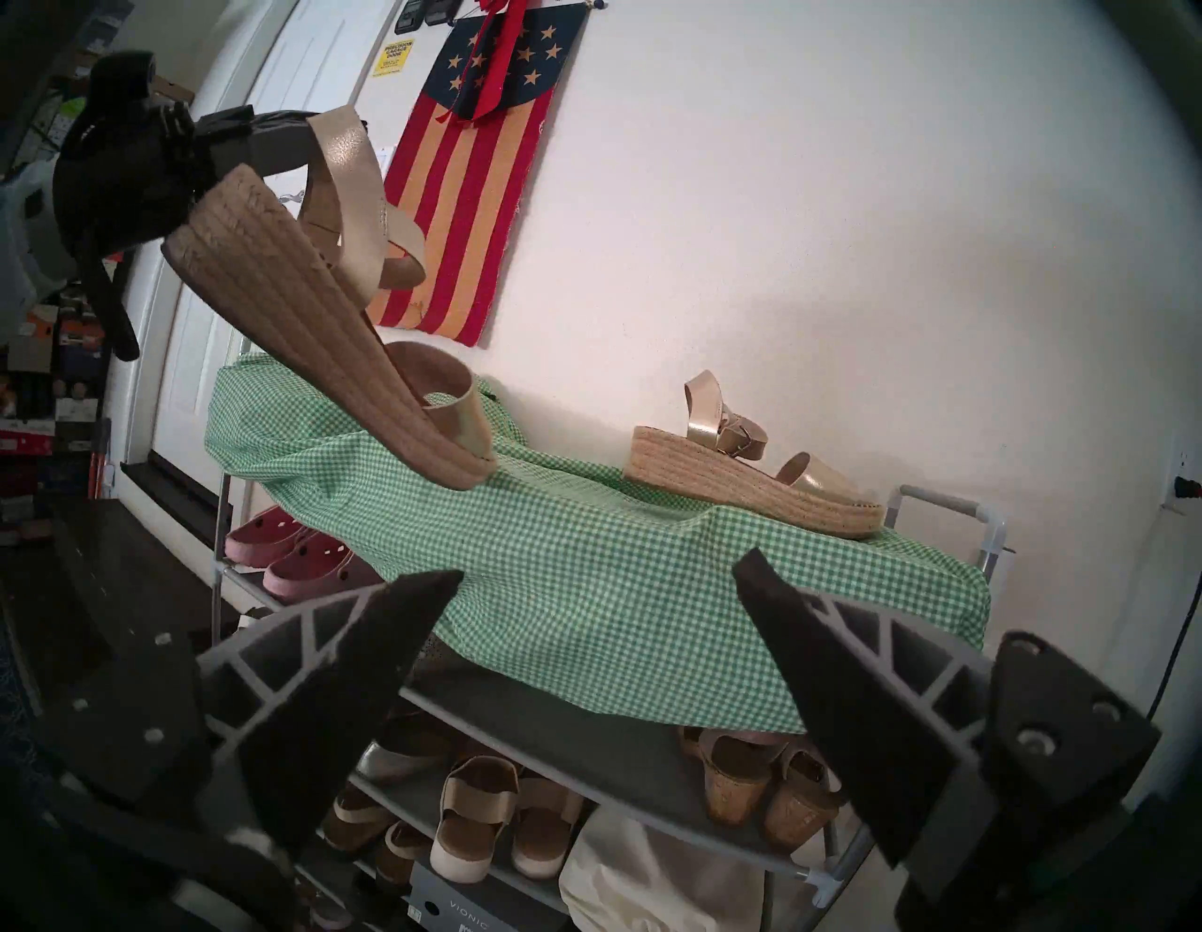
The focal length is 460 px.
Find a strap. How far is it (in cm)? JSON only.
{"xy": [724, 431], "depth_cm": 40.8}
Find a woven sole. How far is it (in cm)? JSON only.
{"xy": [674, 464], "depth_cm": 42.5}
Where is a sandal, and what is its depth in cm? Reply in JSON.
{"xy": [811, 496], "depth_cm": 39.8}
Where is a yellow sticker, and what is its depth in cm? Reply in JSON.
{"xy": [394, 53], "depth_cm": 91.8}
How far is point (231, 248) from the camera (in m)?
0.187
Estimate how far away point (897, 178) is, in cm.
57.1
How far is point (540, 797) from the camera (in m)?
0.517
